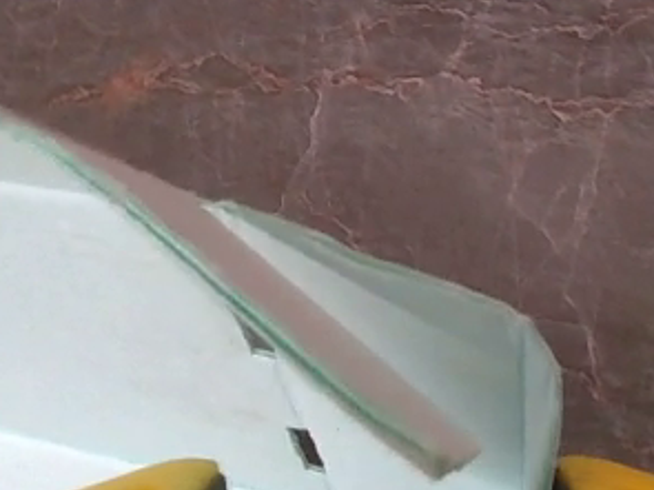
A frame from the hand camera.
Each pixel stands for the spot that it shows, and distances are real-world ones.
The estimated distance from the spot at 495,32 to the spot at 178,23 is 9.0 cm.
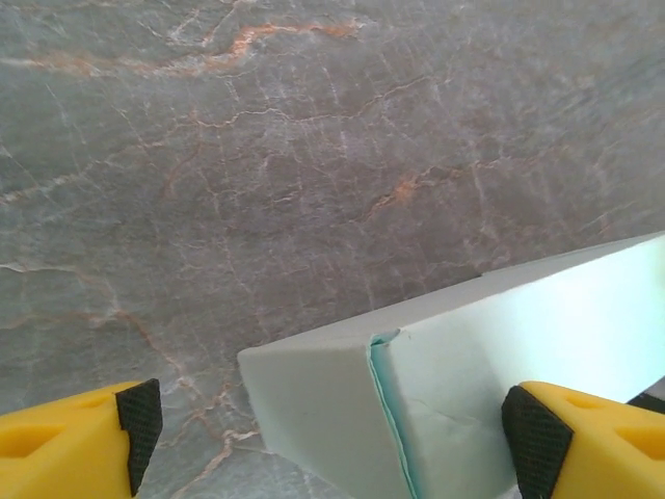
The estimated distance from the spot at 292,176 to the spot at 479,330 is 12.7 cm.
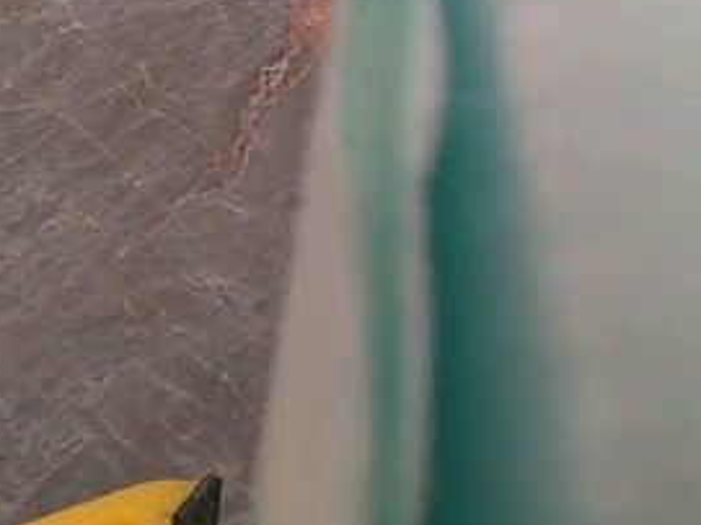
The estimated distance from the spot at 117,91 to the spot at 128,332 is 3.8 cm.
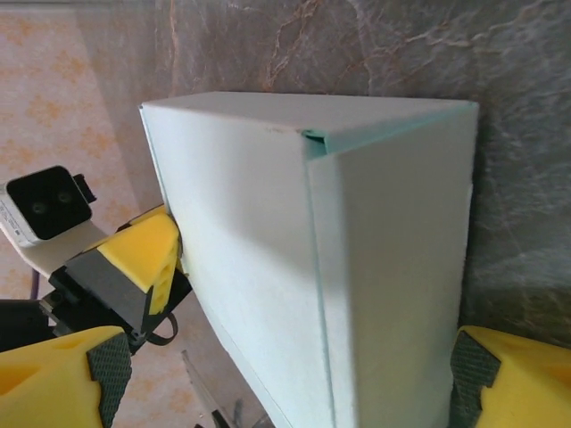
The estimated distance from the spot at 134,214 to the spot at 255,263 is 65.7 cm.
